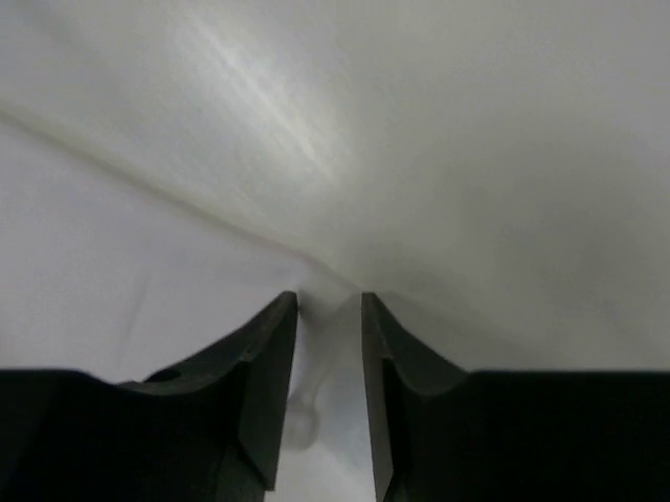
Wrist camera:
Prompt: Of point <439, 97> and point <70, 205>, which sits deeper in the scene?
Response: point <70, 205>

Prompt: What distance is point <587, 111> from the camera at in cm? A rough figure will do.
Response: 14

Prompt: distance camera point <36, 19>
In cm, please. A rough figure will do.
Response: 16

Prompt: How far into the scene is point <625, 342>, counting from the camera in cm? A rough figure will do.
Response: 14

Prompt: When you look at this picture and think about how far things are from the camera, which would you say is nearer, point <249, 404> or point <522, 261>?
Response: point <249, 404>

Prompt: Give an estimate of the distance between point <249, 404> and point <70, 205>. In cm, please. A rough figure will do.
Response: 14

